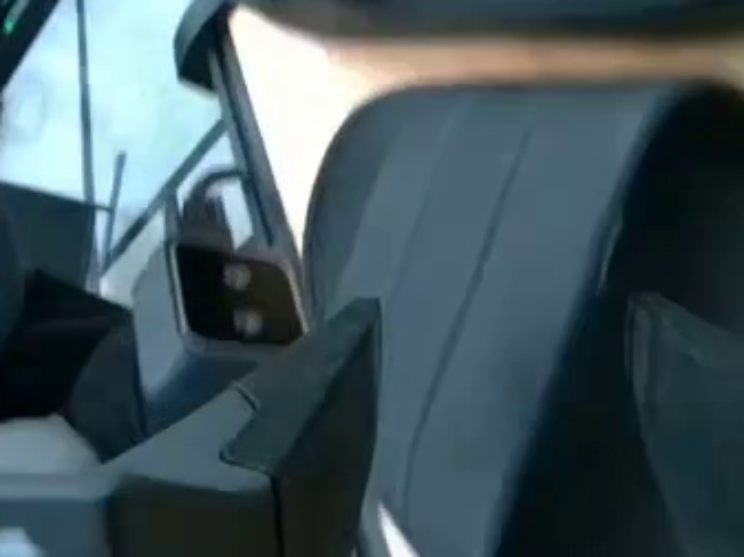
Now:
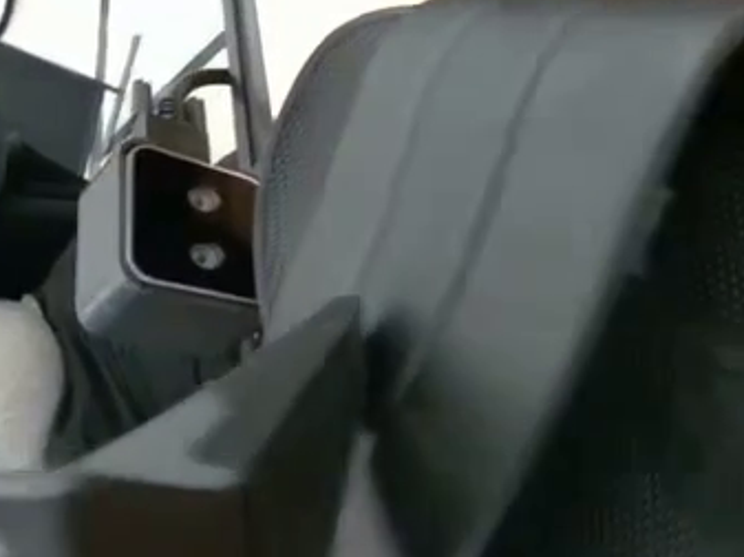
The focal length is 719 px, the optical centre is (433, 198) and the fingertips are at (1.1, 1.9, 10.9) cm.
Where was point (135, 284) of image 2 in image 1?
[190, 351]
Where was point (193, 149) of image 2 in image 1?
[218, 239]
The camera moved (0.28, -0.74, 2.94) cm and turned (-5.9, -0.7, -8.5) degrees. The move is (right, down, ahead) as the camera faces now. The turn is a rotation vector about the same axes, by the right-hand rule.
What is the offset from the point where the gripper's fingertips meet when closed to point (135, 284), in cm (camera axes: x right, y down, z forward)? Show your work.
In image 1: (190, 351)
Lens distortion: small
Without the rotation = (190, 351) rotated by (5.9, 0.7, 8.5) degrees = (189, 239)
Shift in x = 189 - 135 = 54 px
Pixels from centre = 189 - 433 = -244 px
Depth = (focal length * move right - pixels from centre * move ahead) / shift = (719 * 0.28 - (-244) * 2.94) / 54 = (201.32 - (-717.36)) / 54 = 918.68 / 54 = 17.0 cm
Right of the camera = (x - centre x) * depth / focal length = (135 - 433) * 17.0 / 719 = -7.0 cm
Down from the camera = (y - centre y) * depth / focal length = (284 - 198) * 17.0 / 719 = 2.0 cm
Offset = (right, down, depth) - fingertips = (-7.0, 2.0, 17.0) - (1.1, 1.9, 10.9) = (-8.1, 0.1, 6.1) cm
Between the fingers? no
